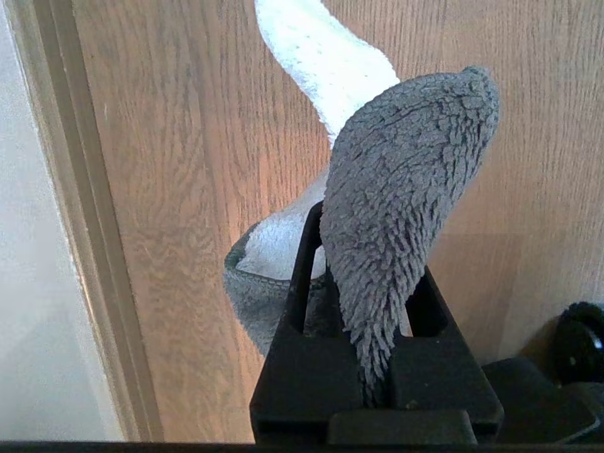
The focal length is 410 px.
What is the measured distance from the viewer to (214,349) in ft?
1.96

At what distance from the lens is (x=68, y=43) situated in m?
0.44

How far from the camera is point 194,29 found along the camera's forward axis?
0.43m

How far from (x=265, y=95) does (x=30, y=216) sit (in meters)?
0.29

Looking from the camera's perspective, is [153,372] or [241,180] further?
[153,372]

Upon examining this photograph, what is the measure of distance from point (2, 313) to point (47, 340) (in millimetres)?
74

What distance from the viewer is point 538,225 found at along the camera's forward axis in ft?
1.56

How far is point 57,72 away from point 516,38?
18.97 inches

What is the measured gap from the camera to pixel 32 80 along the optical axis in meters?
0.43

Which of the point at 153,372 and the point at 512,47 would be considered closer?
the point at 512,47

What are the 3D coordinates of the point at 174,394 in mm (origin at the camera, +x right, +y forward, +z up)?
(-198, 637, -262)

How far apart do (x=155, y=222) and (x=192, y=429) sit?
35.8 centimetres

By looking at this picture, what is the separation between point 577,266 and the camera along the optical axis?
488 mm

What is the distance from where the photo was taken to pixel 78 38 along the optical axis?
447 millimetres

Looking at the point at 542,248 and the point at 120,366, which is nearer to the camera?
the point at 542,248

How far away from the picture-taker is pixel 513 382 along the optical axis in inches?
18.17

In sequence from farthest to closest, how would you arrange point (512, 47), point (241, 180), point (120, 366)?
point (120, 366) > point (241, 180) > point (512, 47)

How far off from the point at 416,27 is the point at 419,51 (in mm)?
24

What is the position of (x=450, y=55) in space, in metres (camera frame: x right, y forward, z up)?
(0.154, 0.418, 0.177)

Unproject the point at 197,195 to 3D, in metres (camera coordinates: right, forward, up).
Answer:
(-0.128, 0.507, 0.037)

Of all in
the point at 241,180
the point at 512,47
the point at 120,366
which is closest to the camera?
the point at 512,47

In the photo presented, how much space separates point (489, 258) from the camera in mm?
495

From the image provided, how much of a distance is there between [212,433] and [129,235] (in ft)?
1.16
